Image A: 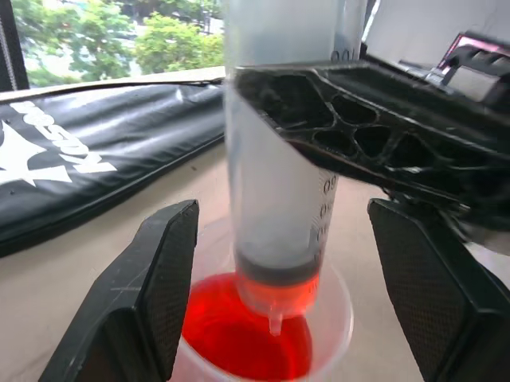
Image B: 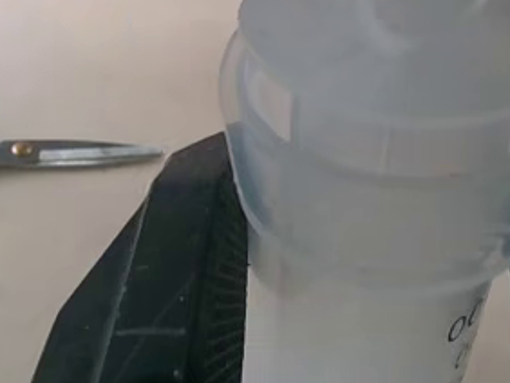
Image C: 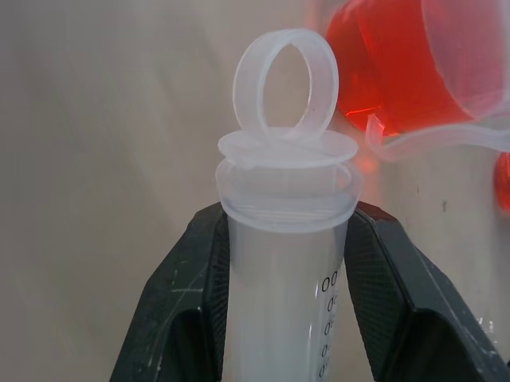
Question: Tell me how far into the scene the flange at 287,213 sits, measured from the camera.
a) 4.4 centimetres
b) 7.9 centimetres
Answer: b)

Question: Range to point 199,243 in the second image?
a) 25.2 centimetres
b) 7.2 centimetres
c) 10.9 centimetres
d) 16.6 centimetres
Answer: b)

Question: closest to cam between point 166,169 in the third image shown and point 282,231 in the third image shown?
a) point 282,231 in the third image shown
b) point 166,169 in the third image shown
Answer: a)

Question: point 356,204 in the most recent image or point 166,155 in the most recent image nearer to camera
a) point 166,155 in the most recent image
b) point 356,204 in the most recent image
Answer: b)

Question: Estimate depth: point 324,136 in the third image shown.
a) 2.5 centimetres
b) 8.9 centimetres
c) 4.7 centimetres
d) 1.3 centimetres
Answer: b)

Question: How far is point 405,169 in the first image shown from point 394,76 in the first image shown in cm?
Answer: 2.1 centimetres

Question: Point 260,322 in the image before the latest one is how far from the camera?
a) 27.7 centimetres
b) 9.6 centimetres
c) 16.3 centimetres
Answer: b)

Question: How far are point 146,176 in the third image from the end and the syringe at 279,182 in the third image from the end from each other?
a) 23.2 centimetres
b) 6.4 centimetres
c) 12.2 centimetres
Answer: a)

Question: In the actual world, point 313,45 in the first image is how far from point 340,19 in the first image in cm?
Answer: 0.9 centimetres

